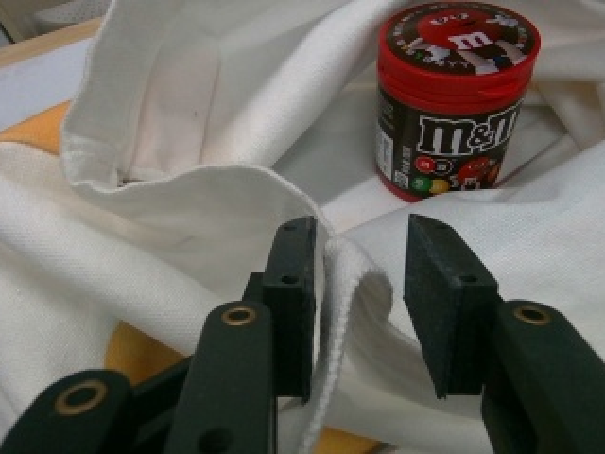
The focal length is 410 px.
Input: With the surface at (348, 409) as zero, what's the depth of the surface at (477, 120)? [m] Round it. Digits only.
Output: 0.06
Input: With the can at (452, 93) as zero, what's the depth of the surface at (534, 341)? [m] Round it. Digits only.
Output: -0.09
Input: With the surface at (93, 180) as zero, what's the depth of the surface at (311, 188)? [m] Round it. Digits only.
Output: 0.10
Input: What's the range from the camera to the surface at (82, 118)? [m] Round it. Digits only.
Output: 0.12
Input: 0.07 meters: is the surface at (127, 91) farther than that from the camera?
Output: yes
